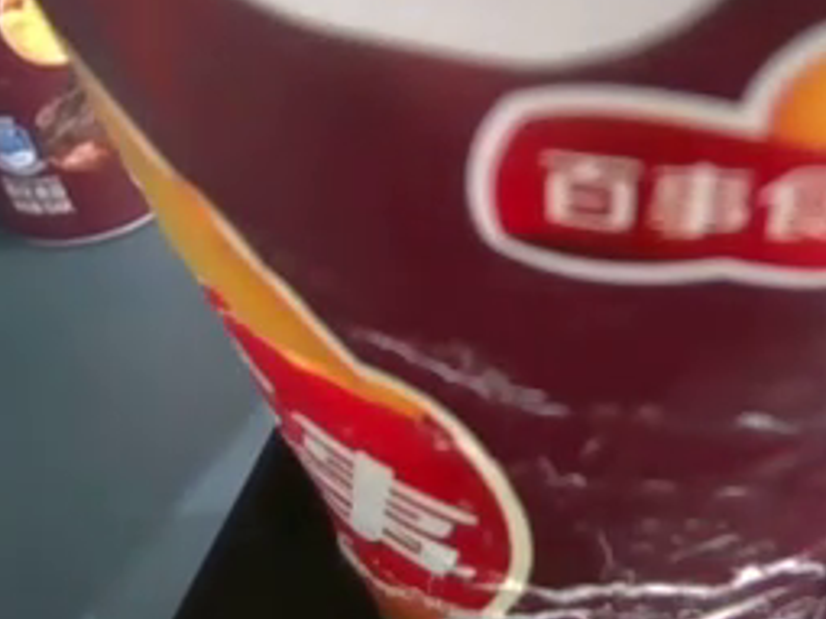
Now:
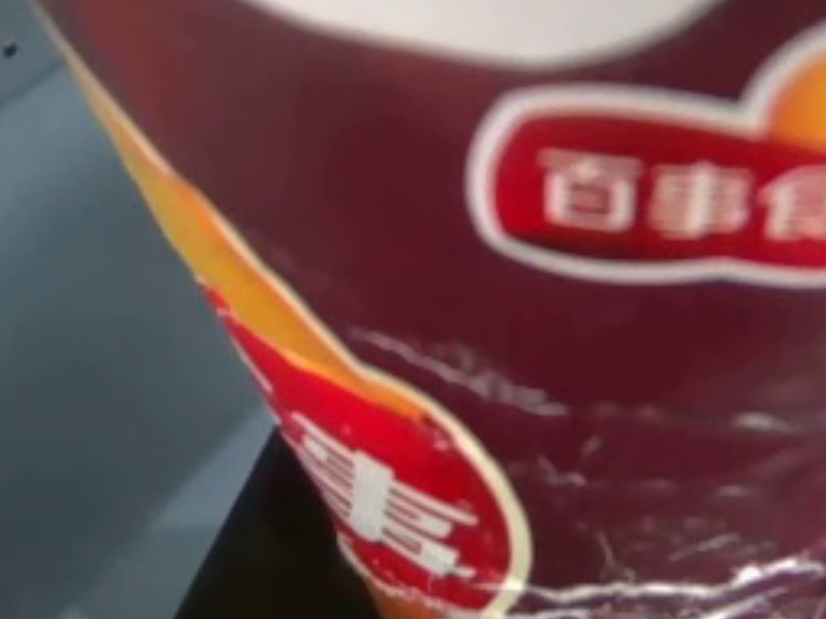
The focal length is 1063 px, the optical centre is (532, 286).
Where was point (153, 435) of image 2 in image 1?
[98, 500]
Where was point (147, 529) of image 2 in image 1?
[94, 605]
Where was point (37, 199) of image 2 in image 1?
out of view
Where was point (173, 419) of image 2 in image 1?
[118, 481]
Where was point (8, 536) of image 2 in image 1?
out of view
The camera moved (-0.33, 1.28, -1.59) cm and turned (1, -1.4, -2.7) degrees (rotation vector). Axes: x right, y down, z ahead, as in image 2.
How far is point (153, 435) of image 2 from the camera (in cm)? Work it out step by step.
Same point in image 1: (98, 500)
Lens distortion: small
Without the rotation = (98, 500) rotated by (-1, 1.4, 2.7) degrees = (117, 497)
Parallax in y = 497 − 435 = 62 px
Pixels from centre = 497 − 286 = 211 px
Depth = (focal length × move down − pixels from centre × move ahead) ÷ parallax = (1063 × 1.28 − 211 × (-1.59)) ÷ 62 = (1360.64 − (-335.49)) ÷ 62 = 1696.13 ÷ 62 = 27.4 cm
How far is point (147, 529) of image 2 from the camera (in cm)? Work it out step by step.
Same point in image 1: (94, 605)
Lens distortion: small
Without the rotation = (94, 605) rotated by (-1, 1.4, 2.7) degrees = (107, 602)
Parallax in y = 602 − 529 = 73 px
Pixels from centre = 602 − 286 = 316 px
Depth = (focal length × move down − pixels from centre × move ahead) ÷ parallax = (1063 × 1.28 − 316 × (-1.59)) ÷ 73 = (1360.64 − (-502.44)) ÷ 73 = 1863.08 ÷ 73 = 25.5 cm
